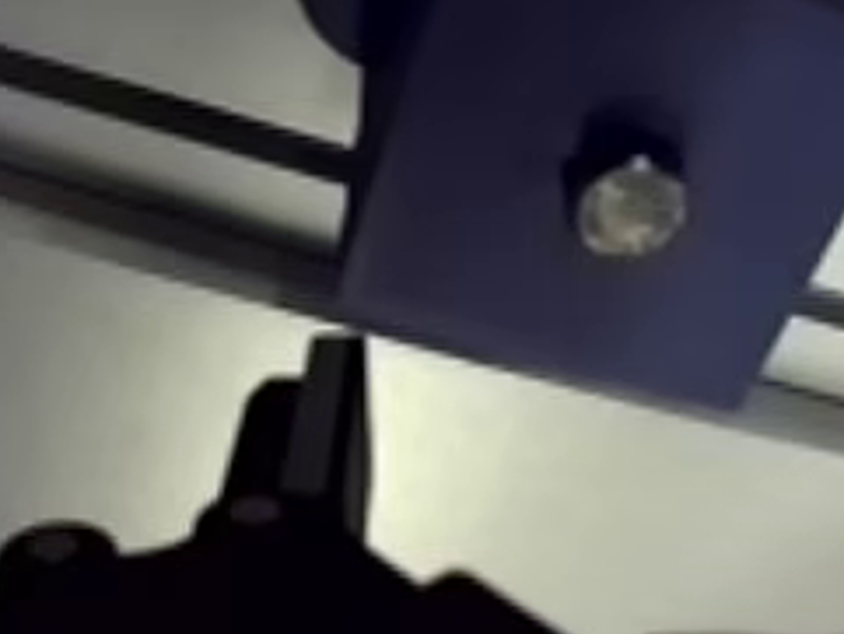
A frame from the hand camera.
### If the photo were read like a map with north at the top, which of the small silvery bolt at (628, 204) or the dark blue block at (639, 1) would be further north?
The dark blue block.

### With y measured upward from the image's bottom edge, which of the dark blue block at (639, 1) or the small silvery bolt at (628, 204) comes first when sorting by y ascending?
The small silvery bolt.

